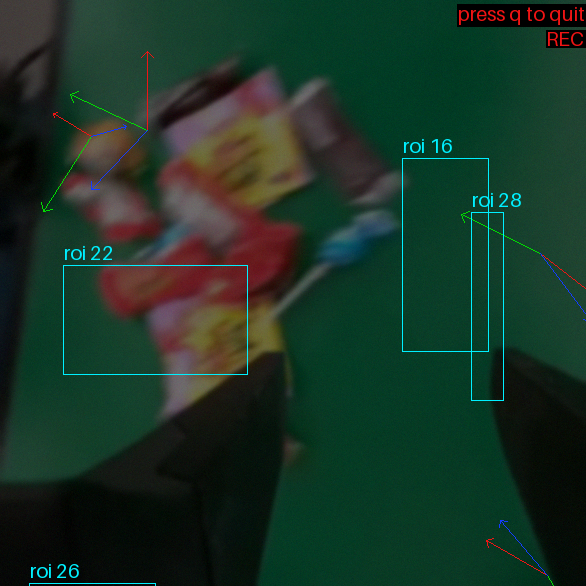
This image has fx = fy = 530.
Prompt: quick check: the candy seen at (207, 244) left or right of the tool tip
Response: left

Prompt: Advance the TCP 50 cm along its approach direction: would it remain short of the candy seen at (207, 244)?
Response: No.

